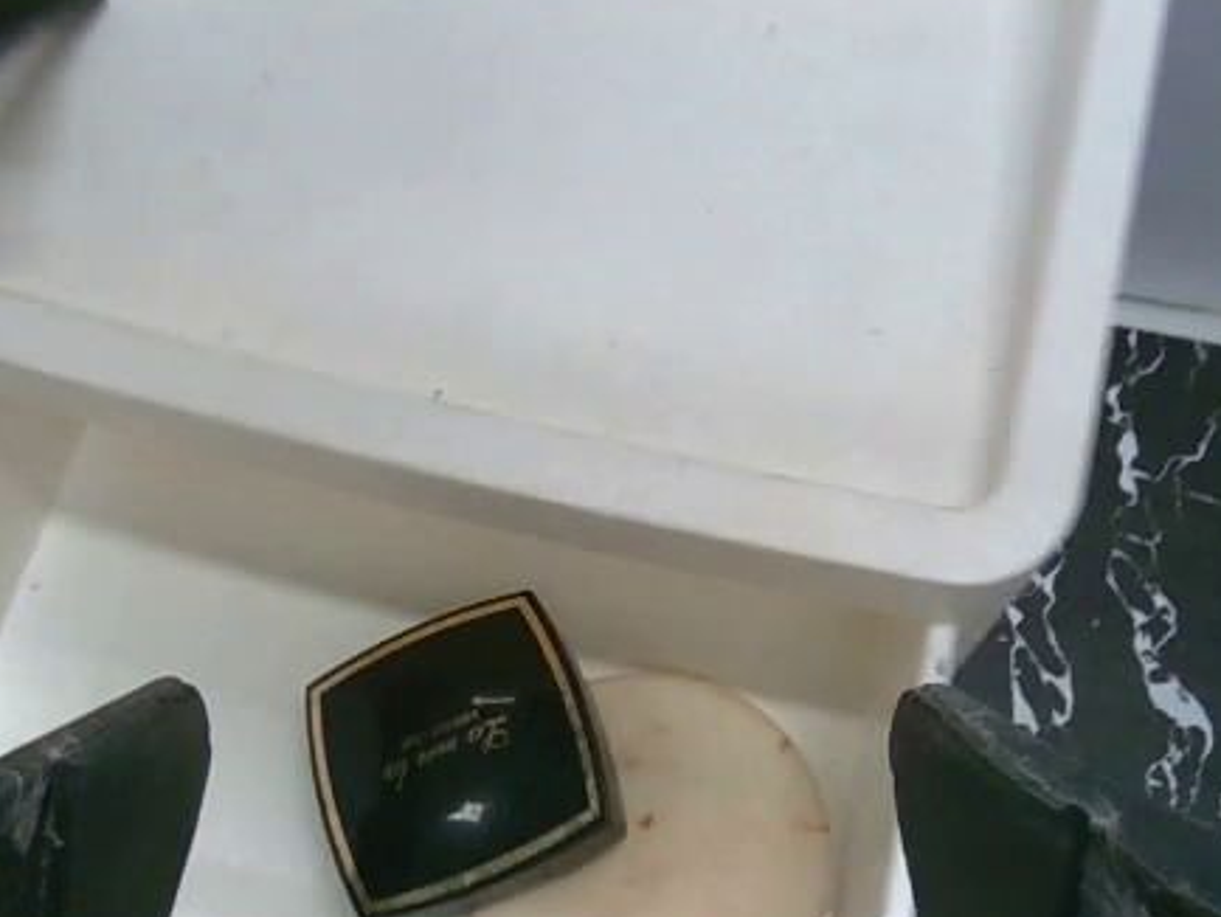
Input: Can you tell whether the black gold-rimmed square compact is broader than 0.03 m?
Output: Yes
